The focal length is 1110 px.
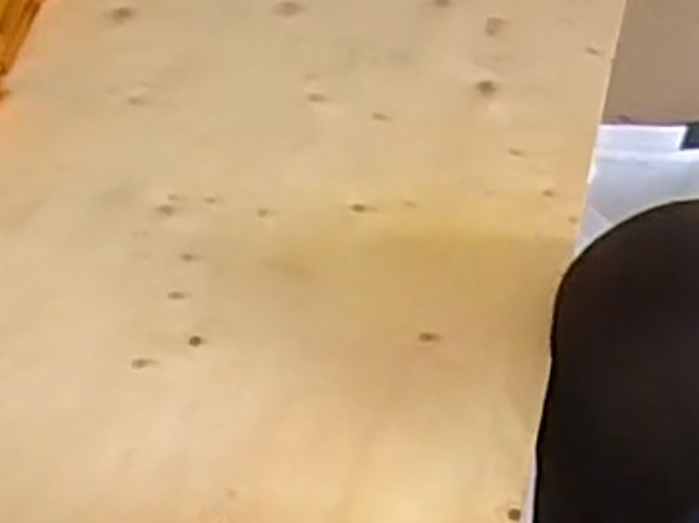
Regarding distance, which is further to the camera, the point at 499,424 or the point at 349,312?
the point at 349,312

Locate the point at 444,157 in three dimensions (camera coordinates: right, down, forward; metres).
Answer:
(0.055, -0.061, 0.646)

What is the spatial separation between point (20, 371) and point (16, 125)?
19.7 centimetres

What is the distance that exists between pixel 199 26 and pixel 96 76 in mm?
91

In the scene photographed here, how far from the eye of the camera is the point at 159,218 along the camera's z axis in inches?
23.48

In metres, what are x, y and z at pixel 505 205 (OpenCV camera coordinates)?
(0.087, -0.032, 0.618)

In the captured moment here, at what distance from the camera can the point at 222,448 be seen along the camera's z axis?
0.481m

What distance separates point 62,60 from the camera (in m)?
0.710

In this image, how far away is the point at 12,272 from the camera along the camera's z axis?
0.559 metres

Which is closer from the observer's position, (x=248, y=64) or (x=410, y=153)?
(x=410, y=153)

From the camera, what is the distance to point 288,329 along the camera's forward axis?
534 millimetres

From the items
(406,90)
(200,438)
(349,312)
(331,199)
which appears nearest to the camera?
(200,438)

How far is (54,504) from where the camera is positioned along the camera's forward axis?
0.456m

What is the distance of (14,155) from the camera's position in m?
0.628

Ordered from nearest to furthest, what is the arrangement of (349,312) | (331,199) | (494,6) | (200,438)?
(200,438) < (349,312) < (331,199) < (494,6)

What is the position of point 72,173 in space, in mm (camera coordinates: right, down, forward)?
(-157, -50, 625)

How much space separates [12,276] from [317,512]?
20.6 centimetres

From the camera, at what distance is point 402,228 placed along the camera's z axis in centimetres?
59.8

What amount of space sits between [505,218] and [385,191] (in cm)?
6.8

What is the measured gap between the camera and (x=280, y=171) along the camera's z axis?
632 millimetres

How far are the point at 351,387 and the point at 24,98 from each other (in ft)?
1.004

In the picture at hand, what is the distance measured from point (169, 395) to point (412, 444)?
112 millimetres

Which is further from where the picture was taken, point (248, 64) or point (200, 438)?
point (248, 64)
